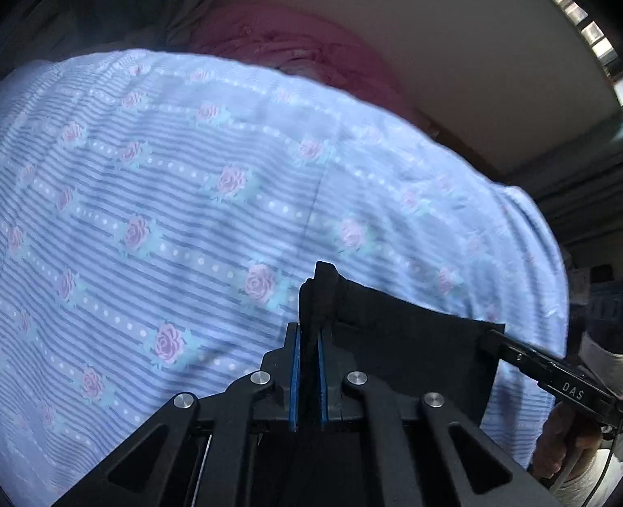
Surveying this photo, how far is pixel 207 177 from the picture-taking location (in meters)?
0.152

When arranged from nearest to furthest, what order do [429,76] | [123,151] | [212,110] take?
[123,151] → [212,110] → [429,76]

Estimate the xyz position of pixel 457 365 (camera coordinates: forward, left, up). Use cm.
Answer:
(17.1, -12.4, -9.3)

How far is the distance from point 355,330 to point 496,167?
1.660 m

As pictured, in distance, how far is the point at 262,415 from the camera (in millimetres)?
65

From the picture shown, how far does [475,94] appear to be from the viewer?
0.849 meters

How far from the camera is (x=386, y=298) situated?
17.2 cm

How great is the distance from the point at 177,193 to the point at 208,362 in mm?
105

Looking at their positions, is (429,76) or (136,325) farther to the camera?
(429,76)

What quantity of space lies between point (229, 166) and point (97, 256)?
0.356 ft

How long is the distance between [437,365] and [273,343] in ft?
0.451

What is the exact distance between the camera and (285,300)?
0.145 m

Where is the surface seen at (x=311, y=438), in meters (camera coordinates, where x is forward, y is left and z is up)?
(0.126, 0.000, -0.115)

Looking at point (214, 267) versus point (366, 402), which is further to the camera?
point (214, 267)

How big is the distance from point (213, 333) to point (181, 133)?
0.146 metres

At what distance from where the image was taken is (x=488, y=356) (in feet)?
0.583

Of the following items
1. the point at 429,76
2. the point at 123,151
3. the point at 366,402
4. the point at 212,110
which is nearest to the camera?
the point at 366,402

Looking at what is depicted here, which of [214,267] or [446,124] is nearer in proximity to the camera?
[214,267]

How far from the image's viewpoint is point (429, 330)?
0.178 metres

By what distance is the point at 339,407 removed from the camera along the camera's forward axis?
6.9 centimetres

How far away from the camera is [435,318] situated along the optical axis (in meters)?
0.180

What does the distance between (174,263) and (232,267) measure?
3.6 centimetres

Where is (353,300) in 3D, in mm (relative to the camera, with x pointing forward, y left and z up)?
(162, -27, -31)
